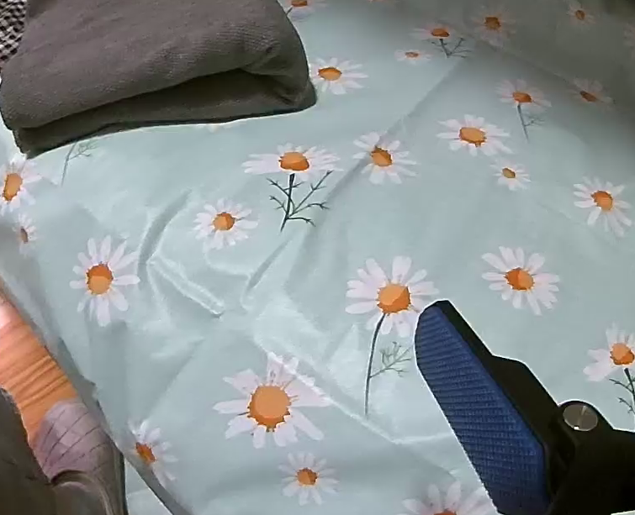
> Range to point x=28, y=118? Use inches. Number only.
14.0
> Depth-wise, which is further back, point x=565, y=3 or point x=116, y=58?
point x=565, y=3
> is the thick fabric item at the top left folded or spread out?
it's folded up into a neat stack.
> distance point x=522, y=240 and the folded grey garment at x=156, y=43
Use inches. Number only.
12.7
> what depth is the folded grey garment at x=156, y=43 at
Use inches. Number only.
14.7
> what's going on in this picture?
a grey cloth item sits on a pale green daisy-print covering, with a gripper finger reaching in at the lower right and part of someone's leg and shoe at the lower left.
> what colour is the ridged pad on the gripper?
the ridged pad is blue.
